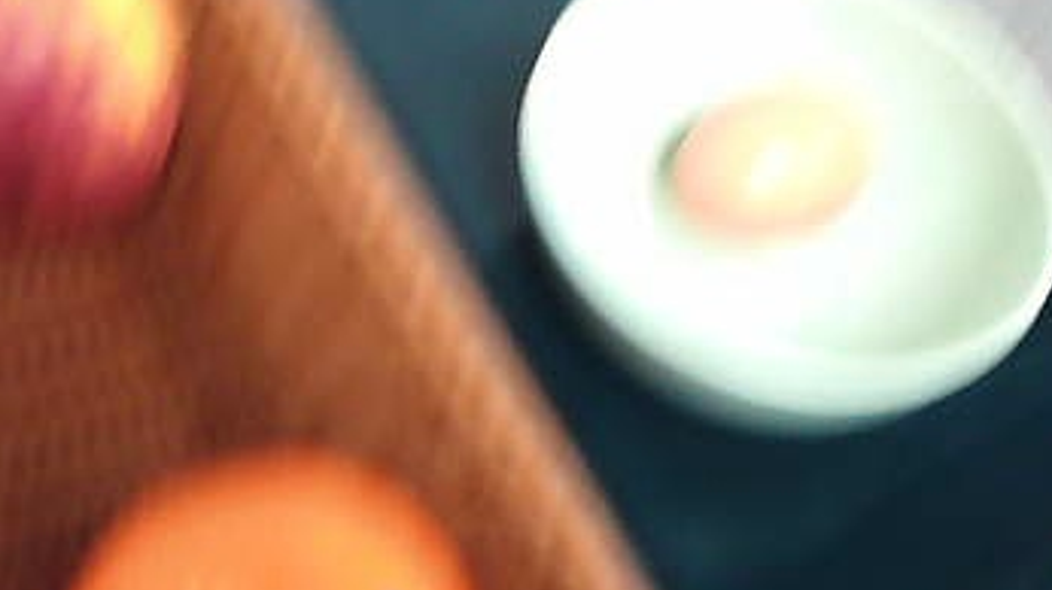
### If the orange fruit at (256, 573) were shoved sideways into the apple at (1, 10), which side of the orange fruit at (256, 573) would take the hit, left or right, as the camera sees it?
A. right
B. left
B

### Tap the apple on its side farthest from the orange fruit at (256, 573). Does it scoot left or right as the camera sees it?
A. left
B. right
B

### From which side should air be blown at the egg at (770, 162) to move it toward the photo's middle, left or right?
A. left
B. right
B

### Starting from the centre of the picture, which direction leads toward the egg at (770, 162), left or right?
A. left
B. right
B

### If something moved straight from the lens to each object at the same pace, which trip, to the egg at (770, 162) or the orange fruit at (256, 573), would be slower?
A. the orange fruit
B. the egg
B

